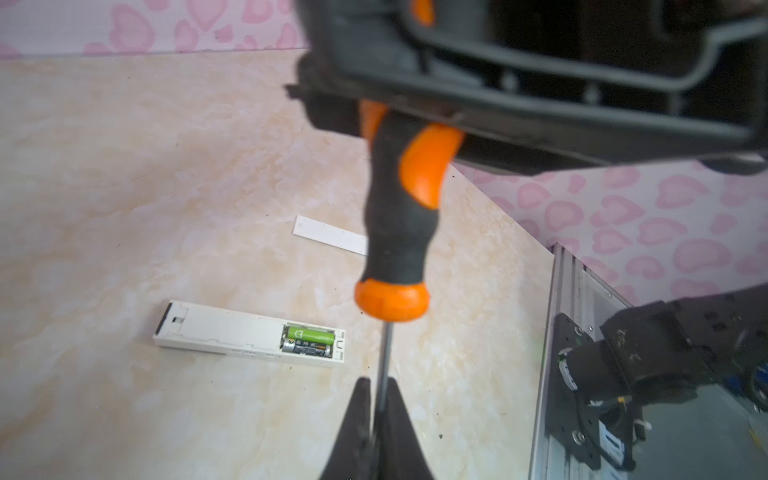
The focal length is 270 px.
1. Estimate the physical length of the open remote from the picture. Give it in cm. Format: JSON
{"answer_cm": 15.0}
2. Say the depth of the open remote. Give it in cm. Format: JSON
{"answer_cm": 22.1}
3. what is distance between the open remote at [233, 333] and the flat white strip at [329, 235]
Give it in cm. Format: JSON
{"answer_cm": 15.8}
